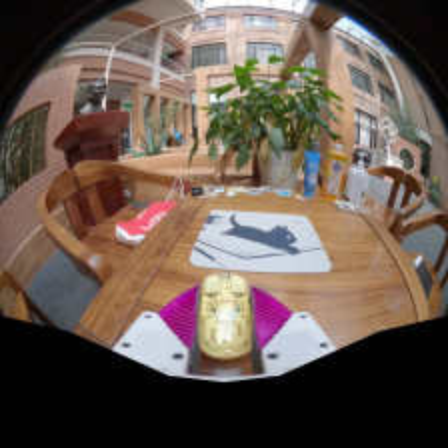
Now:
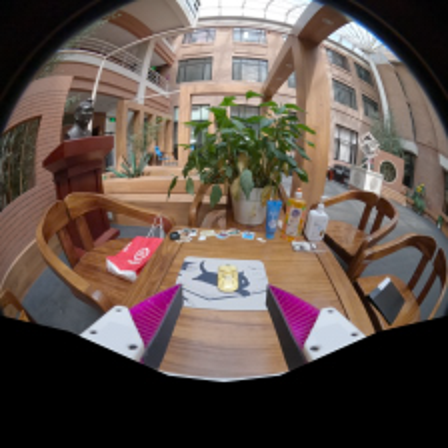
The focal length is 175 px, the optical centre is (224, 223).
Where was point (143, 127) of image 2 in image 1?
[160, 110]
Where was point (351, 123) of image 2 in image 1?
[369, 108]
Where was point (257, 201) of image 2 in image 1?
[287, 165]
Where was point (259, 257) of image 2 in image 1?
[301, 212]
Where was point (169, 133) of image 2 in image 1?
[187, 116]
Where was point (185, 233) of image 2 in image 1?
[209, 189]
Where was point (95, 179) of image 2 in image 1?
[110, 155]
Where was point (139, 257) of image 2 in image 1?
[154, 222]
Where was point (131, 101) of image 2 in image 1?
[145, 86]
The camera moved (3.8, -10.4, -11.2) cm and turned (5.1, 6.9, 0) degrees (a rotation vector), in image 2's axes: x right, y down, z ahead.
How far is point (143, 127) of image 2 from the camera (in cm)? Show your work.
Same point in image 1: (160, 110)
Lens distortion: too large to triangulate
Depth ≈ 518.0 cm
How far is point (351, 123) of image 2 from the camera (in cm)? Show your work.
Same point in image 1: (369, 108)
Lens distortion: too large to triangulate
Depth ≈ 510.7 cm
